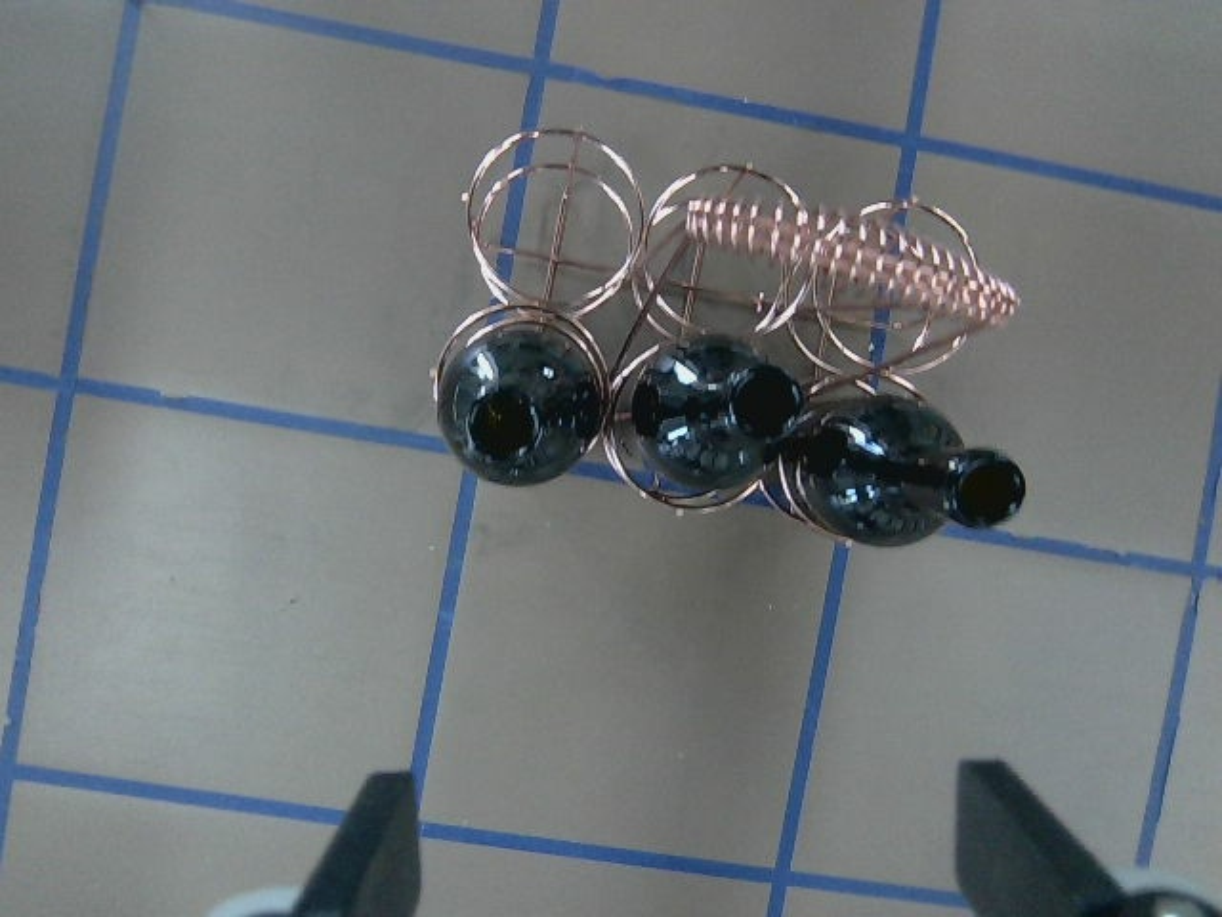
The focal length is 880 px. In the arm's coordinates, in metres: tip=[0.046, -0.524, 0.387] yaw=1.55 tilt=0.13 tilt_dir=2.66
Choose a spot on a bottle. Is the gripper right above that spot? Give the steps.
Bottle: at (881, 472)
Going straight down, the gripper lands at: (599, 570)
Offset right in the picture ≈ 0.115 m
Offset up in the picture ≈ 0.057 m
Picture right, in the arm's axes = (cos(yaw), sin(yaw)) = (cos(1.55), sin(1.55)) = (0.021, 1.000)
Picture up, in the arm's axes = (-sin(yaw), cos(yaw)) = (-1.000, 0.021)
Move = offset right × picture right + offset up × picture up = 0.115 × (0.021, 1.000) + 0.057 × (-1.000, 0.021) = (-0.055, 0.116) m
Target = tip + move = (0.046, -0.524) + (-0.055, 0.116) = (-0.009, -0.408) m
Length of the move = √((-0.055)² + 0.116²) = 0.128 m
Lined up (within 0.02 m)? 0.128 ≥ 0.02, so no
